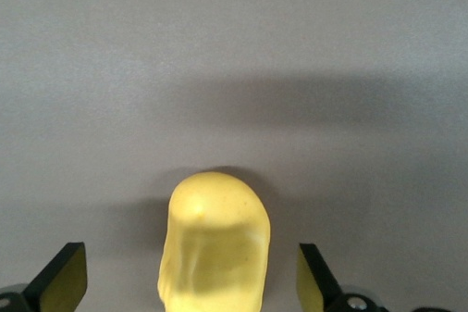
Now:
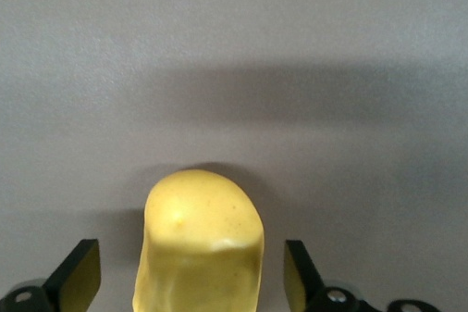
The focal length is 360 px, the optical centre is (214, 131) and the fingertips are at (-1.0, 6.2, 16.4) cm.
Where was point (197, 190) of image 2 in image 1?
[214, 188]
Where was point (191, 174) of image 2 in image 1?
[209, 175]
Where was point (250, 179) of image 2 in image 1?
[258, 180]
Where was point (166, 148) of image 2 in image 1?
[186, 153]
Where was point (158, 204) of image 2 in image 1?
[182, 199]
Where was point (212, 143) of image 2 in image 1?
[226, 150]
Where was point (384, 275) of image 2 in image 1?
[375, 266]
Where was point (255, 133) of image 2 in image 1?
[263, 141]
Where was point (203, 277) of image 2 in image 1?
[219, 261]
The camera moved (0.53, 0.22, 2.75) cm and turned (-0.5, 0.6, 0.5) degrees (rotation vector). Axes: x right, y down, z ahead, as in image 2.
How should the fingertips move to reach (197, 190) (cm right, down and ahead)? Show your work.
In image 1: (214, 188)
Lens distortion: small
With the camera's turn undone = (214, 188) rotated by (0.5, -0.6, -0.5) degrees = (211, 185)
Parallax in x = 211 - 197 = 14 px
Pixels from centre = 211 - 214 = -3 px
Depth = (focal length * move right - pixels from centre * move ahead) / parallax = (360 * 0.53 - (-3) * 2.75) / 14 = (190.8 - (-8.25)) / 14 = 199.05 / 14 = 14.2 cm
Right of the camera = (x - centre x) * depth / focal length = (197 - 214) * 14.2 / 360 = -0.7 cm
Down from the camera = (y - centre y) * depth / focal length = (190 - 131) * 14.2 / 360 = 2.3 cm
Offset = (right, down, depth) - fingertips = (-0.7, 2.3, 14.2) - (-1.0, 6.2, 16.4) = (0.3, -3.9, -2.2) cm
Is that point where the fingertips would close? no
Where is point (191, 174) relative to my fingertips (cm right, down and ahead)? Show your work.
In image 1: (209, 175)
Lens distortion: small, but the parallax is too slight for a reliable depth
Depth ~ 15.8 cm
Right of the camera = (x - centre x) * depth / focal length = (191 - 214) * 15.8 / 360 = -1.0 cm
Down from the camera = (y - centre y) * depth / focal length = (174 - 131) * 15.8 / 360 = 1.9 cm
Offset = (right, down, depth) - fingertips = (-1.0, 1.9, 15.8) - (-1.0, 6.2, 16.4) = (0.0, -4.3, -0.6) cm
Is that point where the fingertips would close? no
